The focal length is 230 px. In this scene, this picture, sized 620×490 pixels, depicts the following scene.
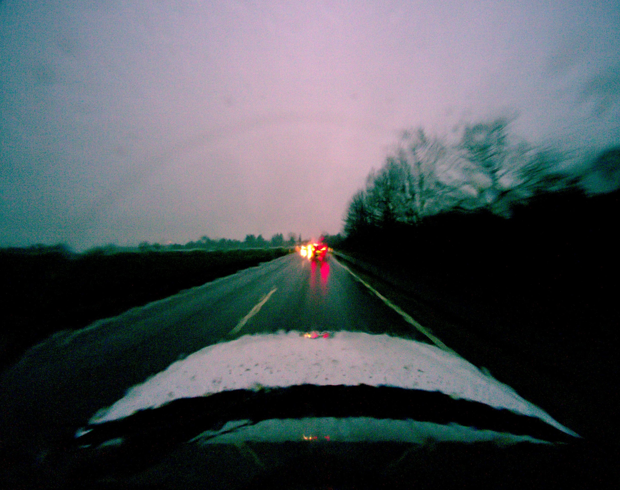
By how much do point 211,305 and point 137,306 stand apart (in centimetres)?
244

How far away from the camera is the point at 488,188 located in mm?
14049

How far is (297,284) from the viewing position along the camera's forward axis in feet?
29.4

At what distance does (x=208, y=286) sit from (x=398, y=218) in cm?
1726

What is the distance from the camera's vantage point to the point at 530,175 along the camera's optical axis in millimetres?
12005

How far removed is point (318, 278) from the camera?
76.8ft

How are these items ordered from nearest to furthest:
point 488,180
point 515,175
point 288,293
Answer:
point 288,293 → point 515,175 → point 488,180

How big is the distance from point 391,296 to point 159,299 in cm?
740

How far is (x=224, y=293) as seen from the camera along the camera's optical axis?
25.4 ft

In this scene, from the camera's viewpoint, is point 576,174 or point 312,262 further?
point 312,262

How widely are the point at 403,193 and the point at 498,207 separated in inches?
397

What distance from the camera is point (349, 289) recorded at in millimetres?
7708

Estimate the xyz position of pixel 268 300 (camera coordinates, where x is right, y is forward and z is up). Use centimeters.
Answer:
(-134, 672, -162)

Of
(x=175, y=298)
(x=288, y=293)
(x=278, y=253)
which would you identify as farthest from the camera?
(x=278, y=253)

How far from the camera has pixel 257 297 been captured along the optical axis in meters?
6.71

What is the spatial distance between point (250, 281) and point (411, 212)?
1516 centimetres

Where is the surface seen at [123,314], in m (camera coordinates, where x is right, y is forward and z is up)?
(-4.84, 5.88, -1.77)

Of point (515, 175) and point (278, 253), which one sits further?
point (278, 253)

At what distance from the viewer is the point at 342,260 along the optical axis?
79.6 ft

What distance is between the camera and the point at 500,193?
11457 millimetres

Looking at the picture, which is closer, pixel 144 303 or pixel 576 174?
pixel 144 303

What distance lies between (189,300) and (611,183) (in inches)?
584

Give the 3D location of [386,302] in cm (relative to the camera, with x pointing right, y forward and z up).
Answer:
(194, 626, -156)
